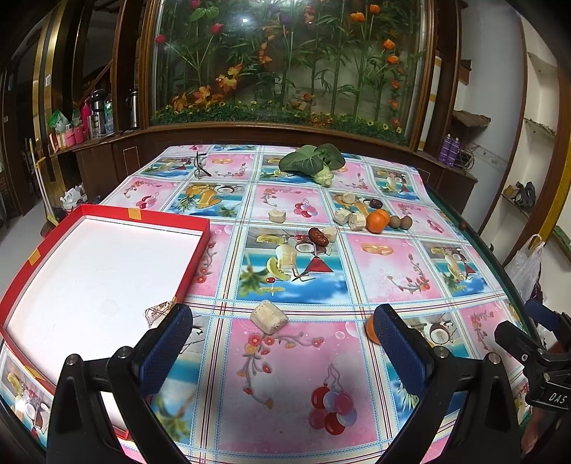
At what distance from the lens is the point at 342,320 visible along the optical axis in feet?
0.66

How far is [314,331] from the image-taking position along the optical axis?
18.9 centimetres

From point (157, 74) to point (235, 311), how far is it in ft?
4.88

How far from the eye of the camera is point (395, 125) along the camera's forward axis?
3.684 feet

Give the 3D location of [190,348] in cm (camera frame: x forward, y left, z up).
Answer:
(16.0, 7.8, -9.1)

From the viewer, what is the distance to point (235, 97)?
41.35 inches

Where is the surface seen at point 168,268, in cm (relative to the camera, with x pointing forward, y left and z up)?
(21.9, 12.6, -3.0)

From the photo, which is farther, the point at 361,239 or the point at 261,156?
the point at 261,156

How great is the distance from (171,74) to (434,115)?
69.13 inches

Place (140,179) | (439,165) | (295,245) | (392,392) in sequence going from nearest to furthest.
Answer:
(392,392), (295,245), (140,179), (439,165)

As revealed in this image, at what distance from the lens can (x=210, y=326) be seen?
7.13 inches

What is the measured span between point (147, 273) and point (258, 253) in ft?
0.44

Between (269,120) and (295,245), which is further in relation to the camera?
(269,120)

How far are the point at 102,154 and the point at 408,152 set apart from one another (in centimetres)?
193.0

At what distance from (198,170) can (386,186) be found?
0.45m

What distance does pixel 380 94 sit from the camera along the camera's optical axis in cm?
104.5

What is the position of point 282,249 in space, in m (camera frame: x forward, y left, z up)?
(0.274, 0.001, -0.009)

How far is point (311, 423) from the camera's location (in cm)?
12.1

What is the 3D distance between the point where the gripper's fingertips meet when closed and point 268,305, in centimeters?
5.5

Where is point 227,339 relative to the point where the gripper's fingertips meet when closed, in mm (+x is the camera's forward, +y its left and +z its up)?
(43, 47, -50)

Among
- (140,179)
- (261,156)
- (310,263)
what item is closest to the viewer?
(310,263)

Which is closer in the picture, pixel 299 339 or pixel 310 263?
pixel 299 339

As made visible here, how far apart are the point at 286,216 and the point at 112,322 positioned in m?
0.27

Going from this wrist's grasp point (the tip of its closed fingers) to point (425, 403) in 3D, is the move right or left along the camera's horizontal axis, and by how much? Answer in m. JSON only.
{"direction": "right", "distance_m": 0.041}

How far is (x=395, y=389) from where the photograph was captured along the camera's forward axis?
14.1 centimetres

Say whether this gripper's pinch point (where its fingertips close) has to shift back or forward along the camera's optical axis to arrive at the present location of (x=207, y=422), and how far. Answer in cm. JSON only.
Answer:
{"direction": "back", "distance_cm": 1.8}

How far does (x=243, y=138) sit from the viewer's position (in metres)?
1.13
